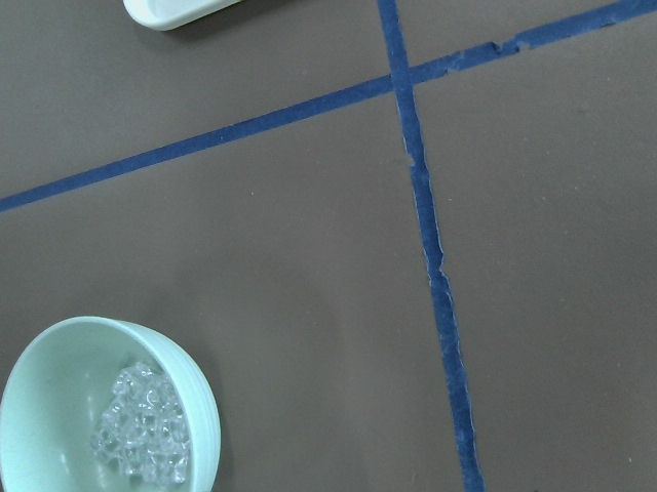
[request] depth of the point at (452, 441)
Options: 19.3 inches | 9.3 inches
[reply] 9.3 inches
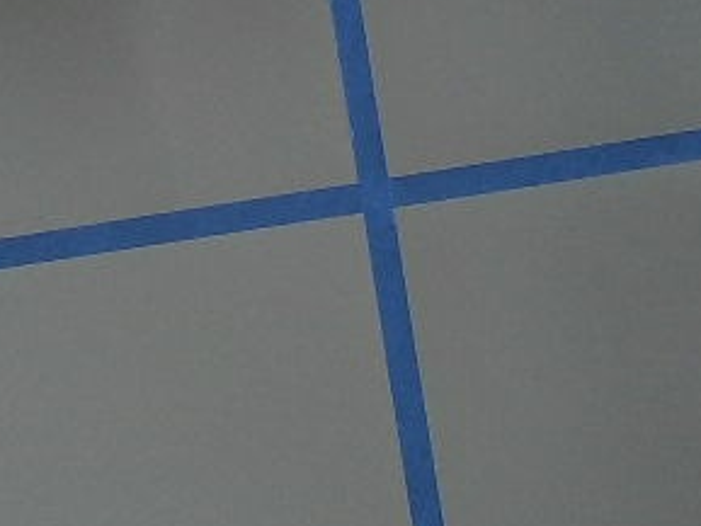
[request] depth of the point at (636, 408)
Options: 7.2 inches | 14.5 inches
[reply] 14.5 inches
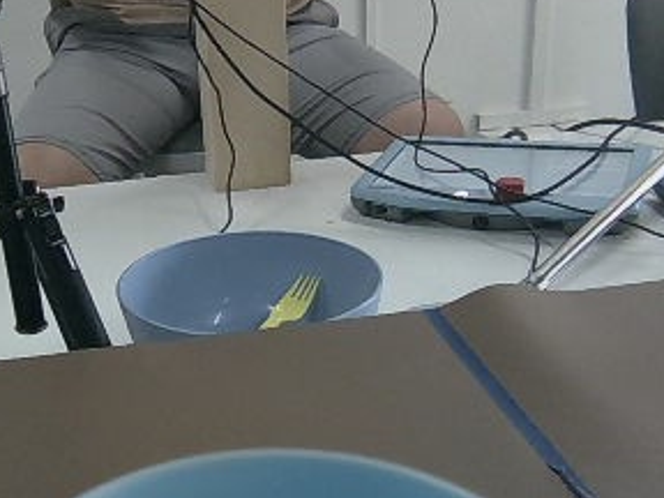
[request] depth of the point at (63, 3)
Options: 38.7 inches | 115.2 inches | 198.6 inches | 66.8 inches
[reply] 66.8 inches
